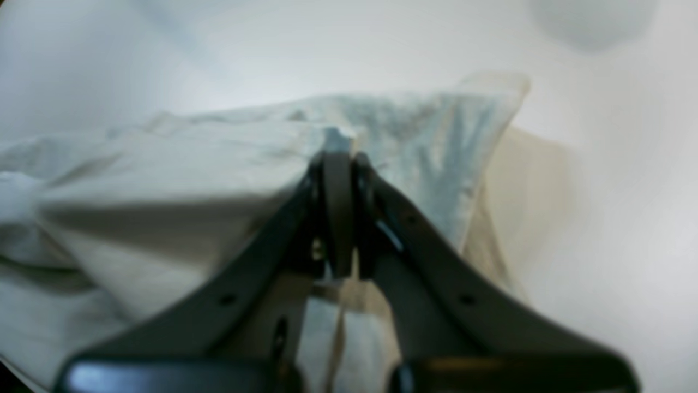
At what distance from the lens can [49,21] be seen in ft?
1.03

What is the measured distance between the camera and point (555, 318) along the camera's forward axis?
0.419ft

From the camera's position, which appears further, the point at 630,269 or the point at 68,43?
the point at 68,43

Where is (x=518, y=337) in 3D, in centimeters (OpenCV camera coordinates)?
(2.8, 2.3, 4.8)

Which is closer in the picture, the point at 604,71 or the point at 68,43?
the point at 604,71

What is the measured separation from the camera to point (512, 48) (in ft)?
0.58

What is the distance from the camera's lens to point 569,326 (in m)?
0.13

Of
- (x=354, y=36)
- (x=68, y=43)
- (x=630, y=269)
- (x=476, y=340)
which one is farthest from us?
(x=68, y=43)

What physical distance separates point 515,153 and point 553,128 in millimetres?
24

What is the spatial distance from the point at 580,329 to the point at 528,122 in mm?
101

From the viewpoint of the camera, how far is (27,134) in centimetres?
25.3

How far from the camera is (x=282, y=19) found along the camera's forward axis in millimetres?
232

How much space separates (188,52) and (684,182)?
0.33 meters

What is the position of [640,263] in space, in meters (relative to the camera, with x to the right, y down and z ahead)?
(0.125, 0.029, 0.127)

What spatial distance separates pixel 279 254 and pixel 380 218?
0.03 metres

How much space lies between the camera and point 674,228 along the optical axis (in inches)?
5.05

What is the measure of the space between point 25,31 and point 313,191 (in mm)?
444

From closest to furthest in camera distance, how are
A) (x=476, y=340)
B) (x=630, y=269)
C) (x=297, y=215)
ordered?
(x=476, y=340) → (x=297, y=215) → (x=630, y=269)

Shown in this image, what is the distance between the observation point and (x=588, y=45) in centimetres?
16.7

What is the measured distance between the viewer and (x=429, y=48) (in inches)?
7.49

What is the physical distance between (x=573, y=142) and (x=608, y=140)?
16mm

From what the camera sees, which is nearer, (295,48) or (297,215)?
(297,215)

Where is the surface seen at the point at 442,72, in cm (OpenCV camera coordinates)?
(5.6, -7.6, 18.2)
